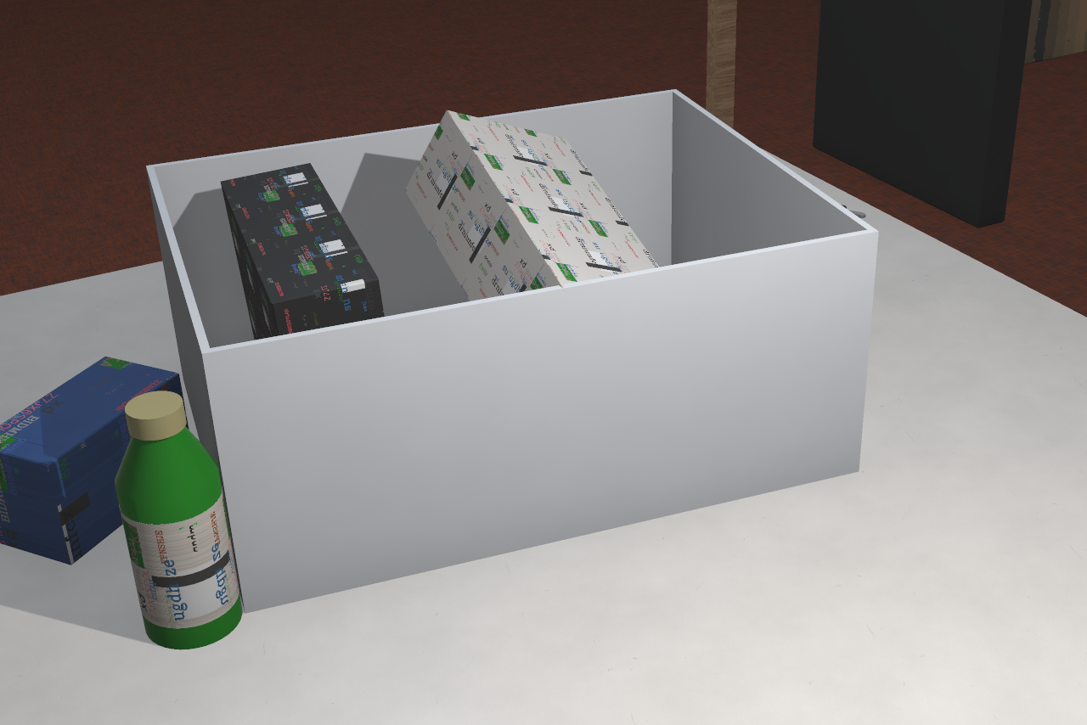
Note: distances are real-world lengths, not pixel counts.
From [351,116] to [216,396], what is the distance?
309.5 cm

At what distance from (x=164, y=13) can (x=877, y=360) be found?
4.147 meters

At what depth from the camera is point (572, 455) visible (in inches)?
33.97

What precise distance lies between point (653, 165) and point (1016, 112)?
2008 mm

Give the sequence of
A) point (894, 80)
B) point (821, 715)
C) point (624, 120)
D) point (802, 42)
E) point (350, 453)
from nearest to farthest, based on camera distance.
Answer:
point (821, 715) < point (350, 453) < point (624, 120) < point (894, 80) < point (802, 42)

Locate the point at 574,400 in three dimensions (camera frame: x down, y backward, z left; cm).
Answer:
(2.2, -84.5, -1.8)

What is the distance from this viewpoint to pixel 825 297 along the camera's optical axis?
2.862 feet

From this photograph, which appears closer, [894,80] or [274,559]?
[274,559]

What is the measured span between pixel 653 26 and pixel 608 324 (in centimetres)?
374.5

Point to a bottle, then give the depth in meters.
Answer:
(176,527), 0.771 meters

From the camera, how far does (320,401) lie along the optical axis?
2.594 ft

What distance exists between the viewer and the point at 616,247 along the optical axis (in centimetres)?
88.6

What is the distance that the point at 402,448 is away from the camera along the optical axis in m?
0.821

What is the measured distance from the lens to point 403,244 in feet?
3.582

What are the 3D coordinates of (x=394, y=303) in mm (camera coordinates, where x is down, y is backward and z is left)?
(-45, -1111, 114)

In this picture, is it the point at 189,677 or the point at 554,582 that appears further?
the point at 554,582

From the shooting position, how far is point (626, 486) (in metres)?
0.886

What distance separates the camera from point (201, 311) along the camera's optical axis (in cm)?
106.2
